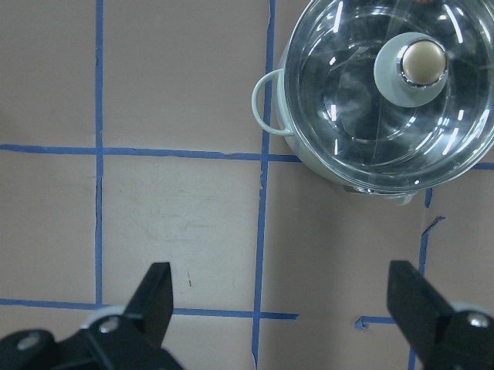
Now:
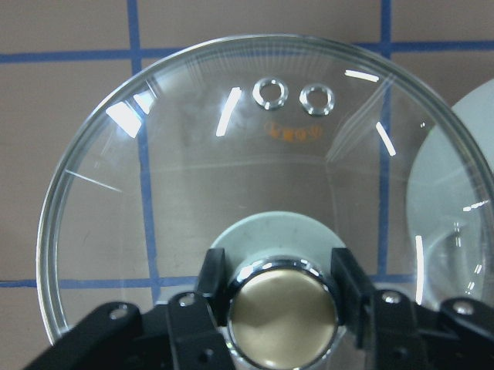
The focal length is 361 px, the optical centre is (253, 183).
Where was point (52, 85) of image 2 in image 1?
out of view
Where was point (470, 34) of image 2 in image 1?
out of view
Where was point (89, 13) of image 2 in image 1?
out of view
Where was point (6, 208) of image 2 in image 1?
[3, 85]
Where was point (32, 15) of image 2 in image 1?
out of view
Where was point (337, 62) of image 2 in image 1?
out of view
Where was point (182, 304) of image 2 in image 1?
on the gripper
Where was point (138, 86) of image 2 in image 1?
out of view
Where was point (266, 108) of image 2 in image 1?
out of view
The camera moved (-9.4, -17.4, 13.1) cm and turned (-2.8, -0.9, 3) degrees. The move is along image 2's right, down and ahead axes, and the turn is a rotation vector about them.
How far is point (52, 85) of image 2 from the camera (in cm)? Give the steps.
In image 1: out of view, so can't triangulate
Estimated depth: about 36.0 cm
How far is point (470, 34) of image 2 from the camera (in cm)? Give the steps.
In image 1: out of view, so can't triangulate
Estimated depth: about 34.3 cm
